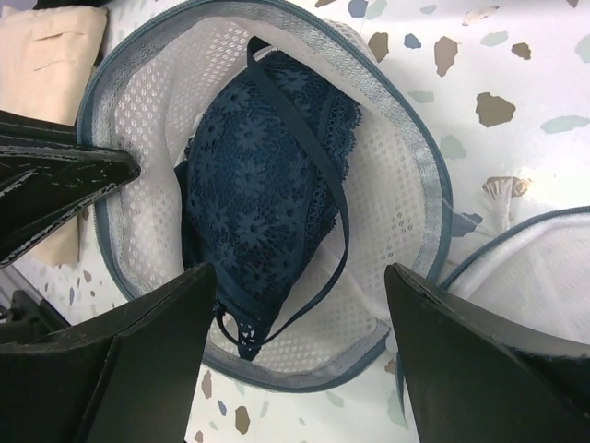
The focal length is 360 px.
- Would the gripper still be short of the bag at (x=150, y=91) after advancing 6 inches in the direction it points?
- no
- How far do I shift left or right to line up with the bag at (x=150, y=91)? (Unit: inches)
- left 2.5 inches
